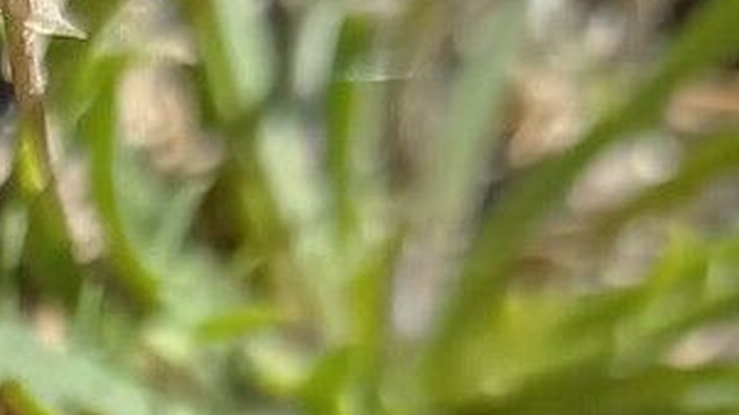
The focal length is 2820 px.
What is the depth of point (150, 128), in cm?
19.1
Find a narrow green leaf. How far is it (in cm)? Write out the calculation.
Location: (109, 185)
Opposite edges: (99, 60), (143, 305)
Span in the image = √((143 - 99)² + (305 - 60)²) = 249 px
Real span ≈ 1.4 cm
Distance = focal length · real span / span in the image = 2820 · 1.4 / 249 = 15.9 cm
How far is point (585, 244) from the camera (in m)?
0.189
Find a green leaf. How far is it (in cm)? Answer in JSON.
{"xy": [77, 379], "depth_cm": 15.9}
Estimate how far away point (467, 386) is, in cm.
17.9
